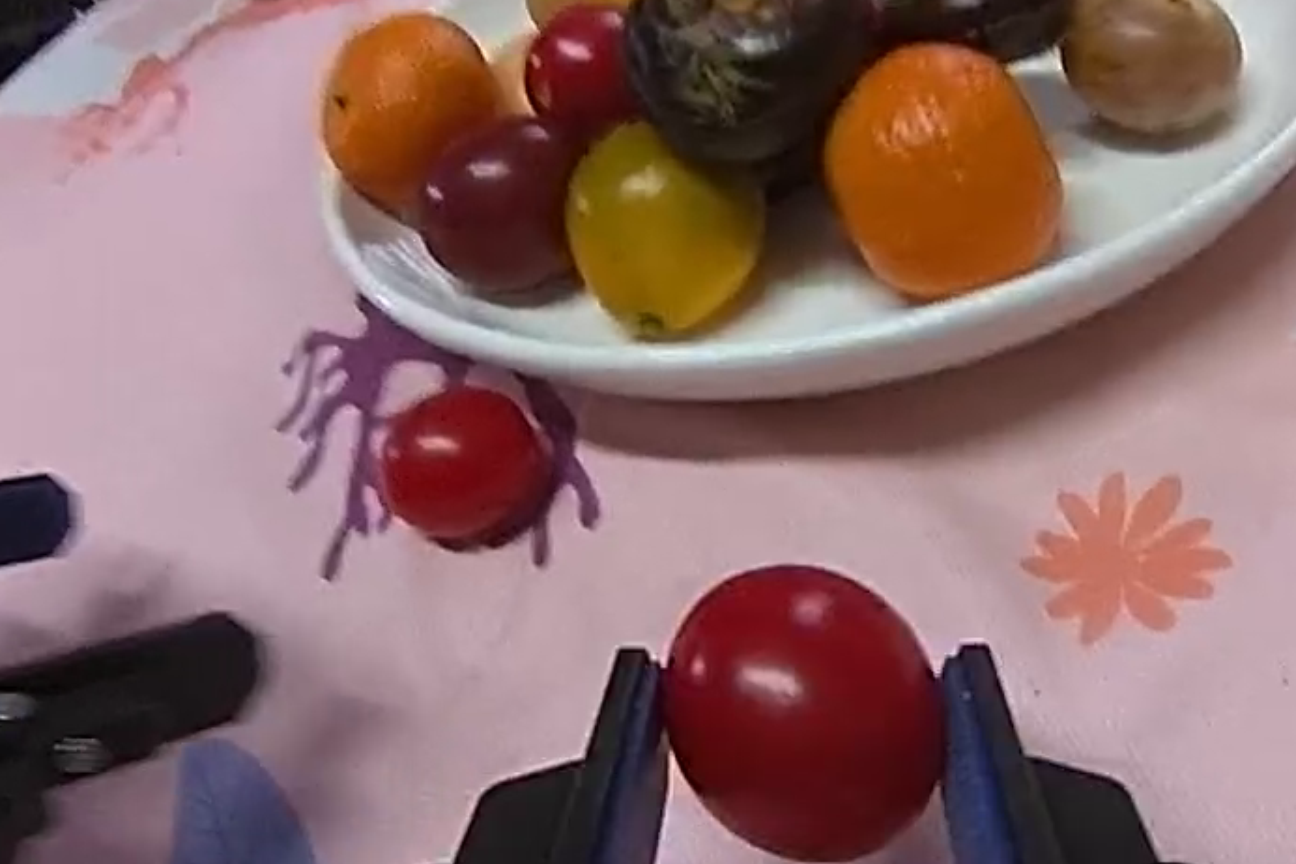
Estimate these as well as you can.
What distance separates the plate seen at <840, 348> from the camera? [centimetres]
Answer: 17.8 centimetres
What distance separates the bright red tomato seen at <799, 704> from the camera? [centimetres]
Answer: 10.9 centimetres
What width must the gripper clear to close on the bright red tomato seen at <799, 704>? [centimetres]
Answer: 2.8 centimetres
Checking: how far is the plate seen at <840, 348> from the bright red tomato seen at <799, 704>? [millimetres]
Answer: 79 millimetres
